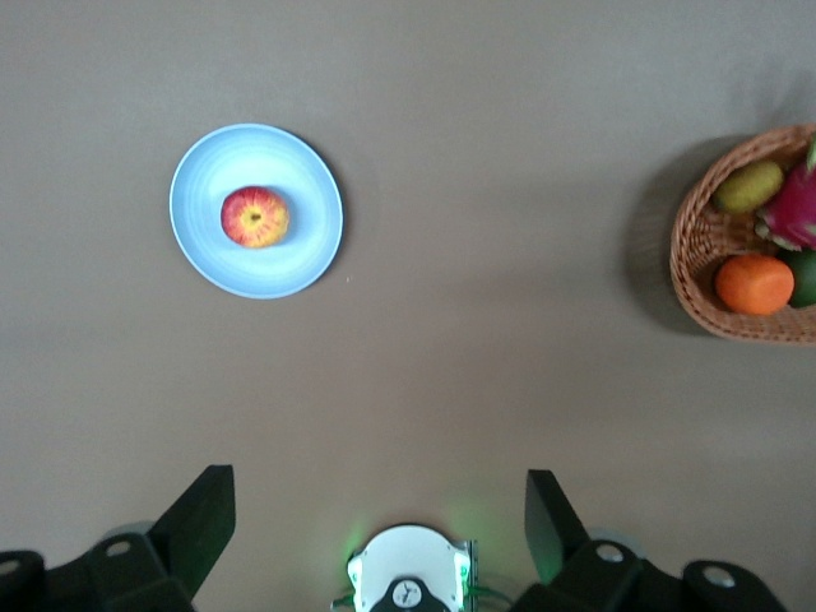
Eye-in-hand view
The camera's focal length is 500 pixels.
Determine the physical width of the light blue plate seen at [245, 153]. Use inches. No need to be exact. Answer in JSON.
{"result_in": 8}
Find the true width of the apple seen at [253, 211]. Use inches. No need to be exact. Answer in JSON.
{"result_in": 3}
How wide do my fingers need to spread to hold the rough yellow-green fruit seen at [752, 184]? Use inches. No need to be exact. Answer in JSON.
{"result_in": 2}
